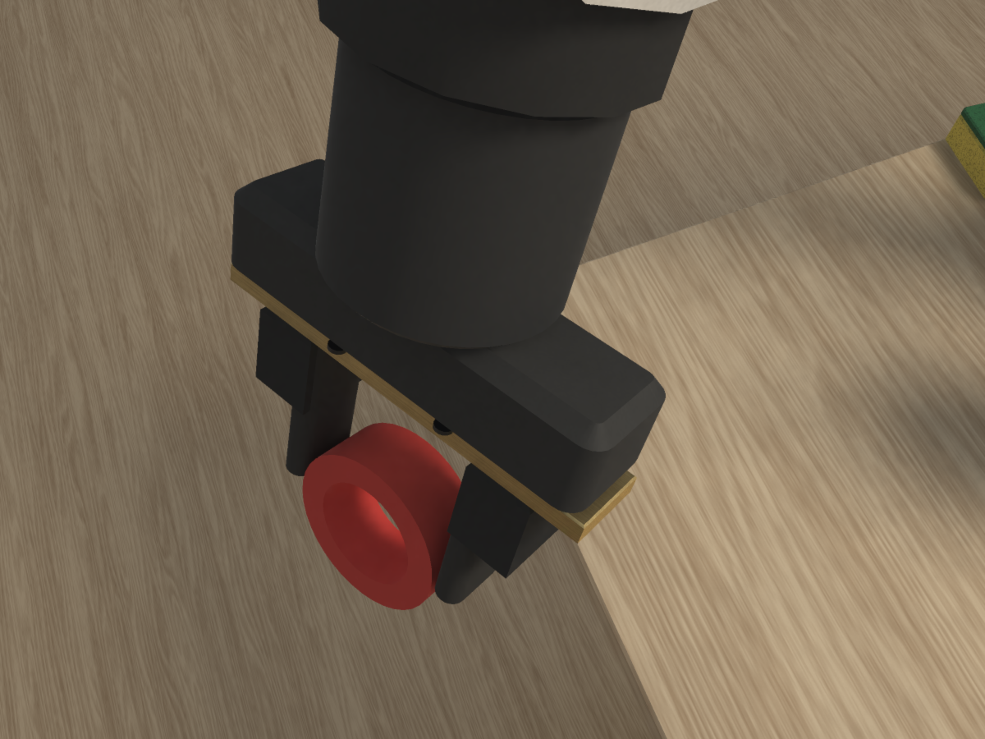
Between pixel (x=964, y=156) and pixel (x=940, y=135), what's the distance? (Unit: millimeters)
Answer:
1212 mm.
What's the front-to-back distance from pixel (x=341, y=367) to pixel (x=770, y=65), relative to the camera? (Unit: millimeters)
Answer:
1579 mm.
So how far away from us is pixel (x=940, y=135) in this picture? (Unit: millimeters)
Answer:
1729 mm.
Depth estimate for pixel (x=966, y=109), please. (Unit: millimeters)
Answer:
652 mm.
